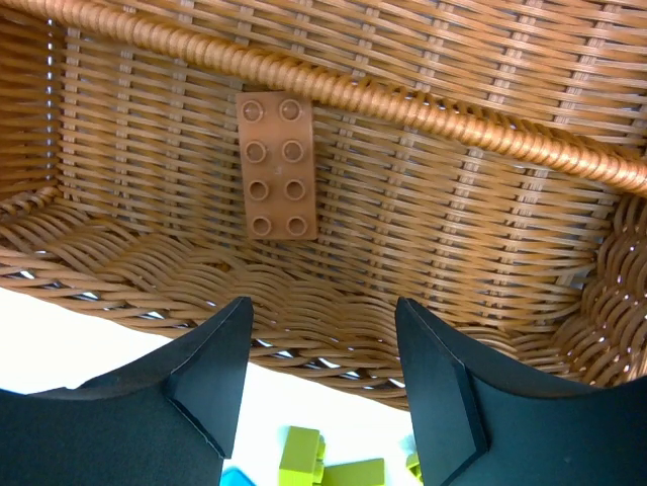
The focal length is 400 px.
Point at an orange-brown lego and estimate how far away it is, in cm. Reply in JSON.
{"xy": [275, 120], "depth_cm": 16.9}
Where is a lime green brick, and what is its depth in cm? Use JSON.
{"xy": [301, 461], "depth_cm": 21.9}
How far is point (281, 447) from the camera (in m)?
0.25
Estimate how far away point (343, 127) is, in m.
0.17
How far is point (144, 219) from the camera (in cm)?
19.9
